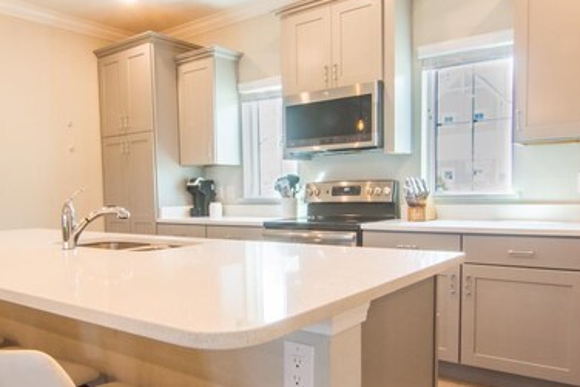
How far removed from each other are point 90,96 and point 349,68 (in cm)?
253

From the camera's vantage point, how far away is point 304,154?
158 inches

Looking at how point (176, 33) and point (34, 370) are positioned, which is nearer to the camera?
point (34, 370)

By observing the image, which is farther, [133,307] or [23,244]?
[23,244]

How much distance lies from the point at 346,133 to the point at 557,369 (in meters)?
1.88

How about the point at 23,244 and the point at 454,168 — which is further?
the point at 454,168

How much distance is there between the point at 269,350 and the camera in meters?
1.20

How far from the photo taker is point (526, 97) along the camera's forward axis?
3.04 metres

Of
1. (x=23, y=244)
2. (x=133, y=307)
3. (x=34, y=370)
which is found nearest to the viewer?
(x=34, y=370)

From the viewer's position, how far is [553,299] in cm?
271

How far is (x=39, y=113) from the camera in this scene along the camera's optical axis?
14.5 ft

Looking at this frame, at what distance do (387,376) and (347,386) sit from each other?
30cm

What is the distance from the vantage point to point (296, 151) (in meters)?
3.95

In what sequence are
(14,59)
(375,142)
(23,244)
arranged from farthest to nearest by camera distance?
1. (14,59)
2. (375,142)
3. (23,244)

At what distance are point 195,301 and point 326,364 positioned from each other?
0.31m

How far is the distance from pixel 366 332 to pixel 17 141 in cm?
392

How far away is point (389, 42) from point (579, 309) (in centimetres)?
193

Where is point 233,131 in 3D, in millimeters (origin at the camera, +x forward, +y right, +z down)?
(4648, -505, -532)

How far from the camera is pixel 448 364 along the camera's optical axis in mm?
3153

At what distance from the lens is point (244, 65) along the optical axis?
4666 mm

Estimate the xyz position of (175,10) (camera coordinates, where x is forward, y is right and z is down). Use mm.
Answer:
(4654, -1011, -1582)

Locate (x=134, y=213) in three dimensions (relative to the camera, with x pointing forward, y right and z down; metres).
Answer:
(4.62, -1.40, 0.18)

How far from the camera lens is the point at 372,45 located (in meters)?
3.58
